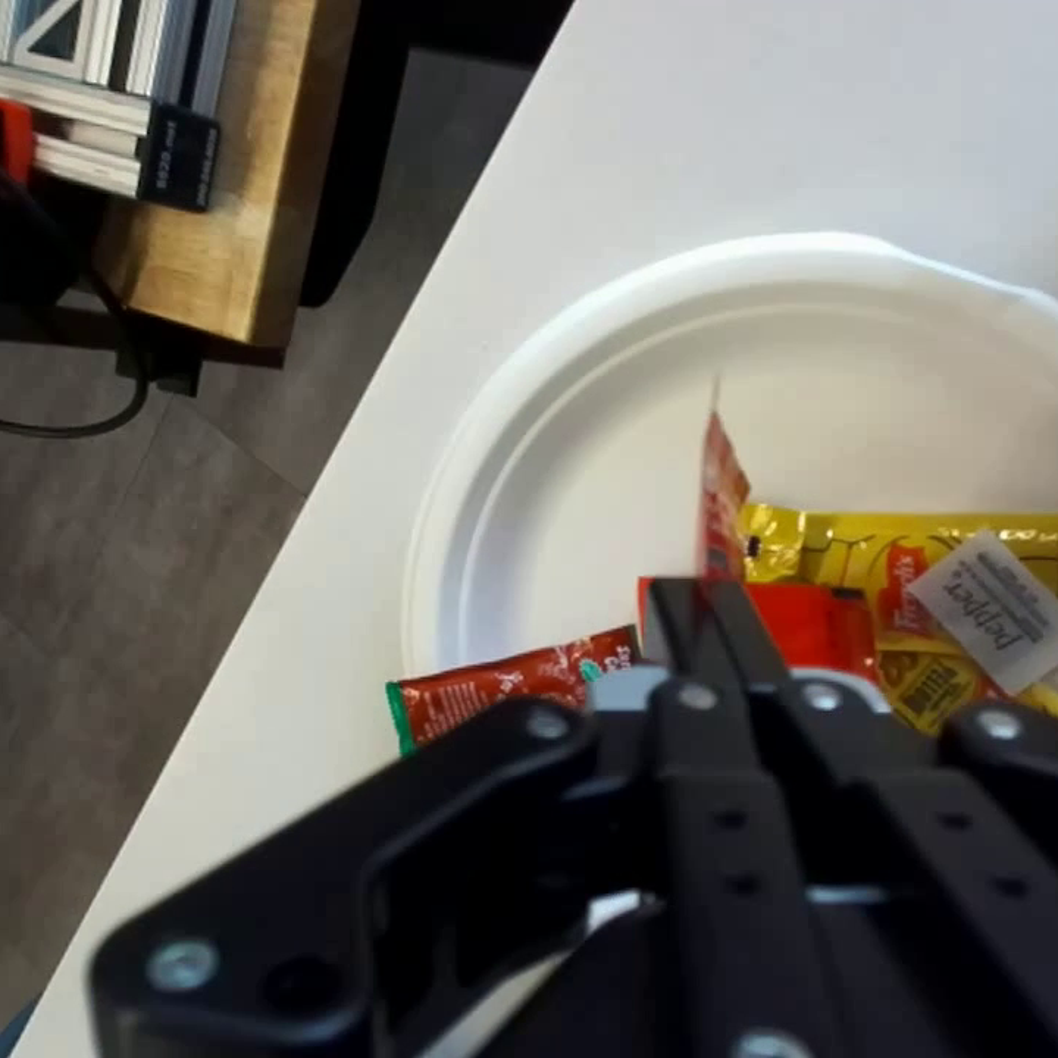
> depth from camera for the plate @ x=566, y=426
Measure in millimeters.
about 310 millimeters
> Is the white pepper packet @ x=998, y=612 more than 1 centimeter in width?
yes
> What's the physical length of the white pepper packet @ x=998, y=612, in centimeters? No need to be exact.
about 4 centimeters
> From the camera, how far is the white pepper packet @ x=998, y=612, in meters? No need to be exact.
about 0.27 meters
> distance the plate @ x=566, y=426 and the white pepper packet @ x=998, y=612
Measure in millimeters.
about 124 millimeters
